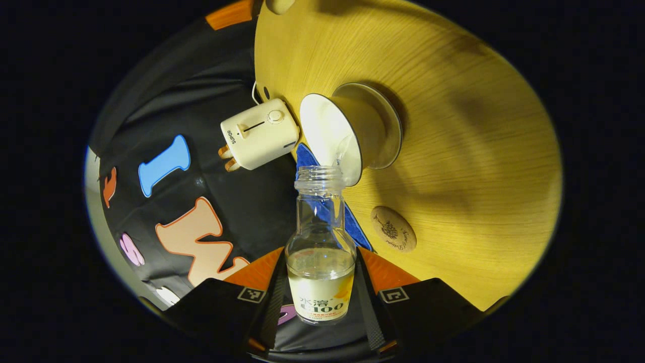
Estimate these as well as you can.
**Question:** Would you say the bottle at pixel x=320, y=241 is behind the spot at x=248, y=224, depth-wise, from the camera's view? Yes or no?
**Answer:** no

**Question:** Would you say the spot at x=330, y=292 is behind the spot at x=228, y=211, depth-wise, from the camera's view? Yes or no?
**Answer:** no

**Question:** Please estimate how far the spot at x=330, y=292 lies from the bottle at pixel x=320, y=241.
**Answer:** around 1.8 inches

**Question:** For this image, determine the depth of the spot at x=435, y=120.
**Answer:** around 3.1 inches

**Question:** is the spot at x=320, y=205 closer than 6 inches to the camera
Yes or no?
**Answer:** yes

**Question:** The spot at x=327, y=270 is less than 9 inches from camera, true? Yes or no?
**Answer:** yes

